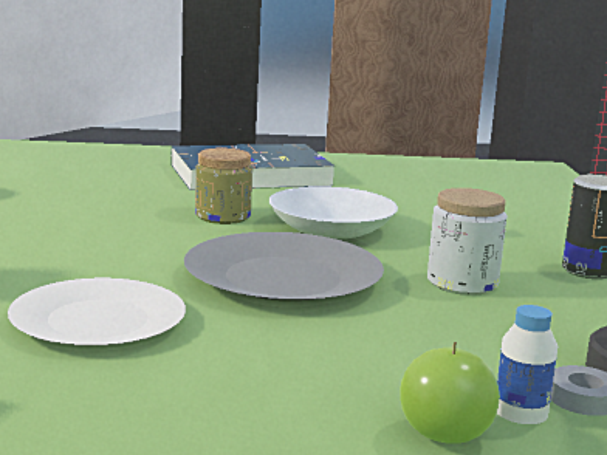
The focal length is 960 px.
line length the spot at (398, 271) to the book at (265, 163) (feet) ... 1.5
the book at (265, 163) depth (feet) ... 5.2
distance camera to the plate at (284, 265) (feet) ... 3.9
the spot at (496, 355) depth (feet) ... 3.2
